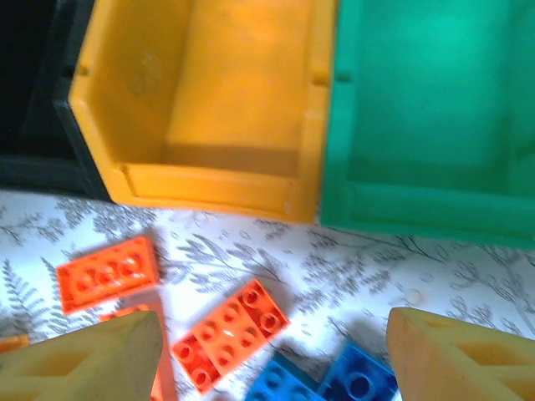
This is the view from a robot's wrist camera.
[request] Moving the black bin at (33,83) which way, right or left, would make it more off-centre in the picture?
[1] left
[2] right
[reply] [1] left
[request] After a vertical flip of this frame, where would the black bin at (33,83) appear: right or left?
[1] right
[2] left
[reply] [2] left
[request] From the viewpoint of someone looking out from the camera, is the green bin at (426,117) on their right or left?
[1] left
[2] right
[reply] [2] right
